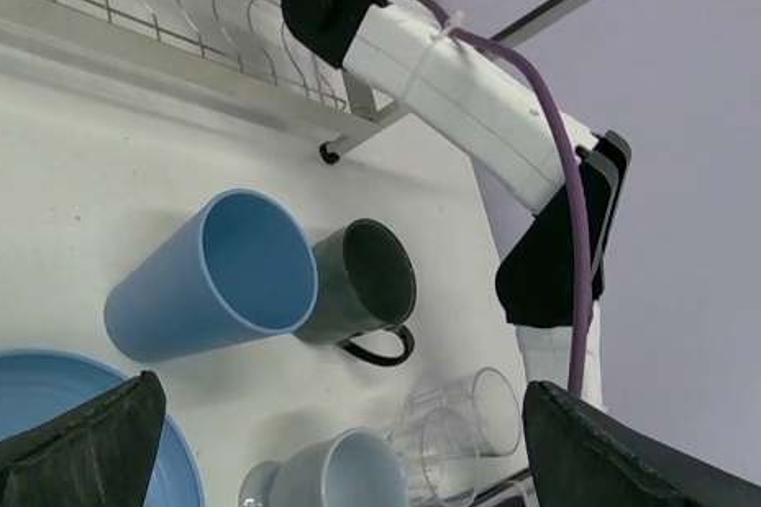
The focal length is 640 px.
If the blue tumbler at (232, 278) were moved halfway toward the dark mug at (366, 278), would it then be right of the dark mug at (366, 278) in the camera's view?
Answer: no
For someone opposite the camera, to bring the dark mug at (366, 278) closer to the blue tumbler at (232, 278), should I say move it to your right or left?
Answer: right
